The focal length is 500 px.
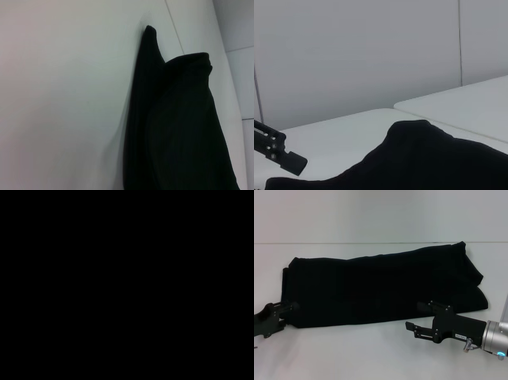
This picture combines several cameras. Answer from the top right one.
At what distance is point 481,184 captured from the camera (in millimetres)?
478

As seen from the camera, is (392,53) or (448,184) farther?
(392,53)

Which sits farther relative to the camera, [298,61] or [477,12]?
[477,12]

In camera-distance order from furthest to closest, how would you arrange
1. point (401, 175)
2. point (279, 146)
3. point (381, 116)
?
point (381, 116)
point (401, 175)
point (279, 146)

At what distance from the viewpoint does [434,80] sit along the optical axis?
957 mm

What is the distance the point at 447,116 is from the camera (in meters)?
0.758

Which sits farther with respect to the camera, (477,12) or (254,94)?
(477,12)

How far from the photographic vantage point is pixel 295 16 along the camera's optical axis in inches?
31.94

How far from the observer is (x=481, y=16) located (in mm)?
975

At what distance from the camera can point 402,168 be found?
533mm

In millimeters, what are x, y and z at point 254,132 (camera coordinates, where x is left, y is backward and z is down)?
(112, -440, 33)

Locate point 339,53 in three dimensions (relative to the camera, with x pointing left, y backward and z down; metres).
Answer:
(0.072, -0.858, -0.071)

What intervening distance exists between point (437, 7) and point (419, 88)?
6.00 inches

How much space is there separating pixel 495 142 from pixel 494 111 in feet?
0.478

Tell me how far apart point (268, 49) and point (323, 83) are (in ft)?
0.364

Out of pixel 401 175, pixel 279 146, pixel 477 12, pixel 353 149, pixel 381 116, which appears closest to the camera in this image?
pixel 279 146

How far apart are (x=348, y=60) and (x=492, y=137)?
0.323m

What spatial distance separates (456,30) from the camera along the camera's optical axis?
0.956 meters

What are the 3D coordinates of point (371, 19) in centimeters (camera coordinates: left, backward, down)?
(1.6, -87.4, -13.1)

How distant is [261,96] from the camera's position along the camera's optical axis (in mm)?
812

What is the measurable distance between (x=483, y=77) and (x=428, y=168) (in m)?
0.525

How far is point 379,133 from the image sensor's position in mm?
701

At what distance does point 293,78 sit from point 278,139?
0.392 meters
